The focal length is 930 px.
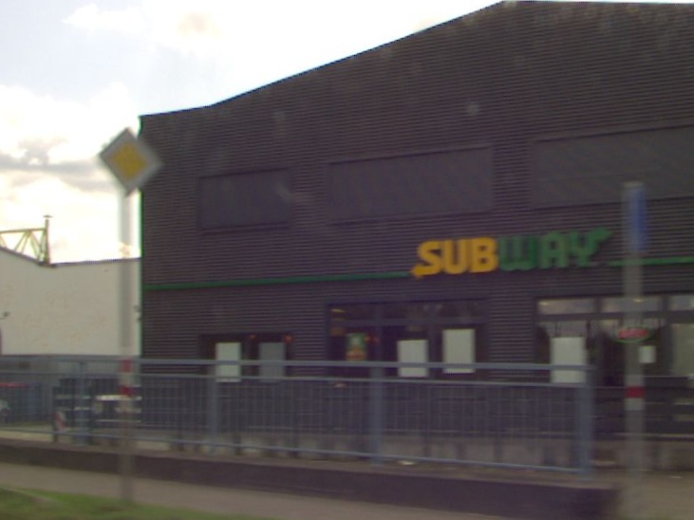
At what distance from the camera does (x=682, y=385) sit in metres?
13.8

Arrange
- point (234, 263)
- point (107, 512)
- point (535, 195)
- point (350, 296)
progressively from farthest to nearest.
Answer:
point (234, 263)
point (350, 296)
point (535, 195)
point (107, 512)

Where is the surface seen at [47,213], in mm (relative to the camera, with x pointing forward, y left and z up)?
(36776, 11498, 1657)

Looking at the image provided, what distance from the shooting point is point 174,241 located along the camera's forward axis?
2178 centimetres

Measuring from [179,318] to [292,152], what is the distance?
179 inches

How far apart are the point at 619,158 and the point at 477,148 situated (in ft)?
9.26

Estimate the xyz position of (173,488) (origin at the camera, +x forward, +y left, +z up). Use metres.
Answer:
(9.76, 1.84, -2.33)

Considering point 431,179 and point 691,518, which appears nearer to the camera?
point 691,518

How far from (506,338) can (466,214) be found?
2.50 meters

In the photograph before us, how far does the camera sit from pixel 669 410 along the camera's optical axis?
13886 millimetres

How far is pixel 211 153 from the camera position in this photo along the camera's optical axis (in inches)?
849

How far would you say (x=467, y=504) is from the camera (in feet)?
27.9

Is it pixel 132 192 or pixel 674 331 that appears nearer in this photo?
pixel 132 192

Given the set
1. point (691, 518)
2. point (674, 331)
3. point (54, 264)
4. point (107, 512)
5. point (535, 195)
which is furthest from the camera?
point (54, 264)

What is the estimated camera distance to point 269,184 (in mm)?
20894

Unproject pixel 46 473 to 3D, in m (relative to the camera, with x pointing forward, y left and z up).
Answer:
(10.75, 3.48, -2.38)

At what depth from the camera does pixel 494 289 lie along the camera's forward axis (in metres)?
18.3

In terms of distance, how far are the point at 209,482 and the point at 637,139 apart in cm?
1103

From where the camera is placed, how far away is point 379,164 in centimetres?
1979

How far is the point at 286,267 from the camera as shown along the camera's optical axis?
67.2 feet

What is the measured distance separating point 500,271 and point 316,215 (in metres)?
4.32

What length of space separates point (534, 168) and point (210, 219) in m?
7.57

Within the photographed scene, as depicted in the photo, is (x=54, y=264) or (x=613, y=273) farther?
(x=54, y=264)
